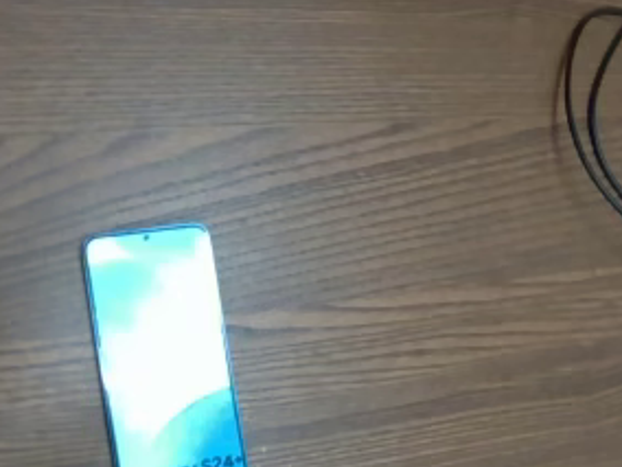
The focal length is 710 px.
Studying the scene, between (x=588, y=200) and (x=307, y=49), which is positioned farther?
(x=588, y=200)

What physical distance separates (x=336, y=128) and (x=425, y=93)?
79 millimetres

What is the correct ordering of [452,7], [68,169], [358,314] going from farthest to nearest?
[452,7], [358,314], [68,169]

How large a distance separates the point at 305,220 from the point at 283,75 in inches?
3.92

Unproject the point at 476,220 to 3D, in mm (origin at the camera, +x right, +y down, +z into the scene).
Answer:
(119, -9, 517)

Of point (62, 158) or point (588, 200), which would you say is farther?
point (588, 200)

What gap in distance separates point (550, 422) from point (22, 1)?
0.450 m

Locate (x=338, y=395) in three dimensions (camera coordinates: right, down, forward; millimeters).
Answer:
(18, 105, 456)

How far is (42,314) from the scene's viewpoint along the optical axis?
0.403m

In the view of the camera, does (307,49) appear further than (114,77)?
Yes

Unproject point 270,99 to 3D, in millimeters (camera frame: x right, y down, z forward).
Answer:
(-27, -88, 479)

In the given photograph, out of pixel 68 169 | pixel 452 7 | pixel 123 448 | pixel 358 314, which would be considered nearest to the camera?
pixel 123 448

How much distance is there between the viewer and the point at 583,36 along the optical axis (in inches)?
23.03

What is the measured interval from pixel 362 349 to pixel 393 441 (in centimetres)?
6.4

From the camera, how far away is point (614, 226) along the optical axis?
0.561m

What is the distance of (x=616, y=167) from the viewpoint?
57.3cm

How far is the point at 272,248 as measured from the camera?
45.9cm

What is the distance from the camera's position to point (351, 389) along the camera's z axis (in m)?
0.460

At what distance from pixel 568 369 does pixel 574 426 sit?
0.041 meters

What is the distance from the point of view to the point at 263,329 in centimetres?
44.7

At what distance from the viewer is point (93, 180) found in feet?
1.403

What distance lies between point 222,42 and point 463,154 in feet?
0.618

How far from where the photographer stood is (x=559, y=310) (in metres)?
0.529
